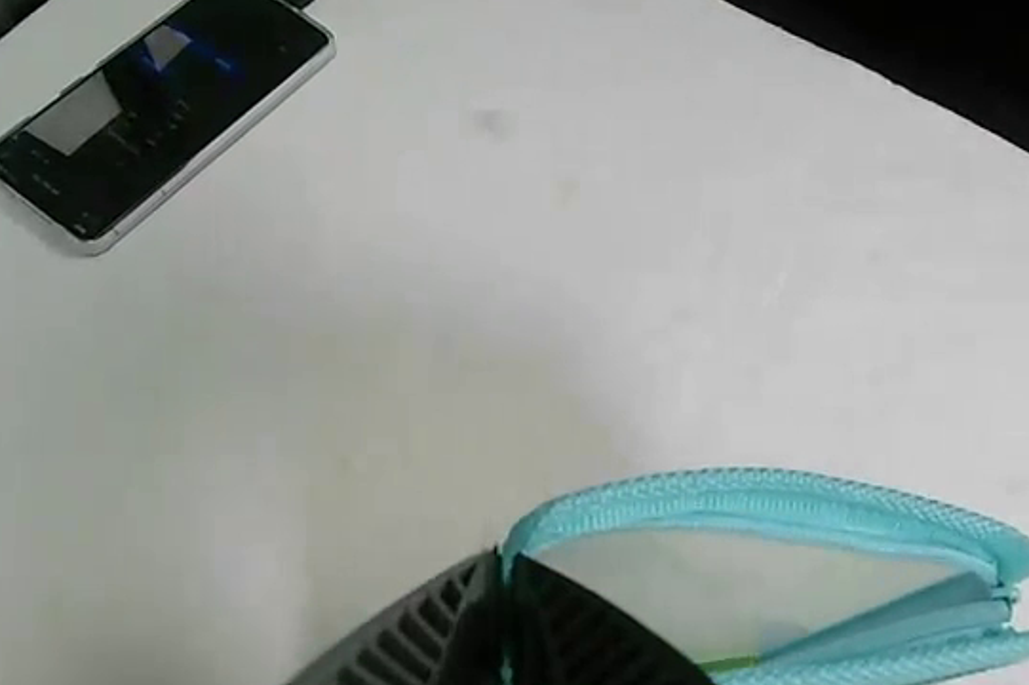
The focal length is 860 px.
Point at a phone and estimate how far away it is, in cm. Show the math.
Pixel: (151, 97)
Edges: (33, 209), (291, 2)
Size in the image = sqrt((291 - 33)^2 + (209 - 2)^2) = 331 px
Physical size ≈ 15.3 cm
Depth = focal length * physical size / size in the image = 860 * 15.3 / 331 = 39.8 cm
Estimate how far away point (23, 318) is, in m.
0.365
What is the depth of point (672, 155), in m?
0.397
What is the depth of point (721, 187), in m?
0.391
